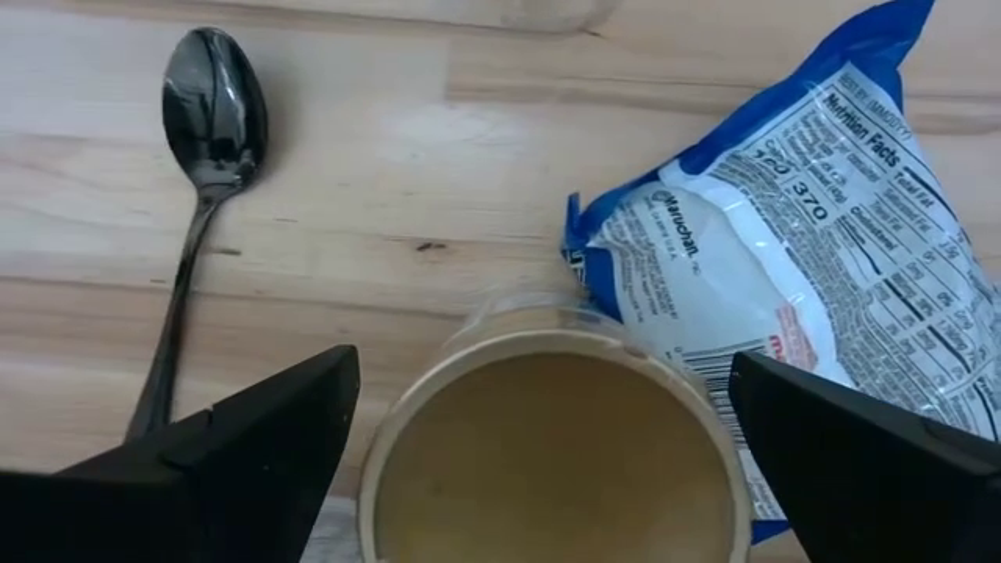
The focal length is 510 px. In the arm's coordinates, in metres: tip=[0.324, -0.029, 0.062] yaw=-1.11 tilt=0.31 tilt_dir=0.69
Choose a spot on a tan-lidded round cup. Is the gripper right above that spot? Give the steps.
Tan-lidded round cup: at (554, 454)
Where the gripper would land: (548, 370)
Error right in the image ≈ 0.001 m
Error up in the image ≈ -0.005 m
Image right, in the arm's axes = (cos(yaw), sin(yaw)) = (cos(-1.11), sin(-1.11)) = (0.445, -0.896)
Image up, in the arm's axes = (-sin(yaw), cos(yaw)) = (0.896, 0.445)
Move = error right × image right + error up × image up = 0.001 × (0.445, -0.896) + (-0.005) × (0.896, 0.445) = (-0.004, -0.003) m
Goal = tip + move = (0.324, -0.029) + (-0.004, -0.003) = (0.320, -0.032) m
Length of the move = √((-0.004)² + (-0.003)²) = 0.005 m
Lined up (within 0.02 m)? 0.005 < 0.02, so yes
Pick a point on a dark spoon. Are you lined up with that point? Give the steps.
Dark spoon: at (213, 99)
Where the gripper would land: (548, 370)
Error right in the image ≈ -0.107 m
Error up in the image ≈ 0.075 m
Image right, in the arm's axes = (cos(yaw), sin(yaw)) = (cos(-1.11), sin(-1.11)) = (0.445, -0.896)
Image up, in the arm's axes = (-sin(yaw), cos(yaw)) = (0.896, 0.445)
Move = error right × image right + error up × image up = -0.107 × (0.445, -0.896) + 0.075 × (0.896, 0.445) = (0.020, 0.129) m
Goal = tip + move = (0.324, -0.029) + (0.020, 0.129) = (0.344, 0.100) m
Length of the move = √(0.020² + 0.129²) = 0.131 m
Lined up (within 0.02 m)? 0.131 ≥ 0.02, so no
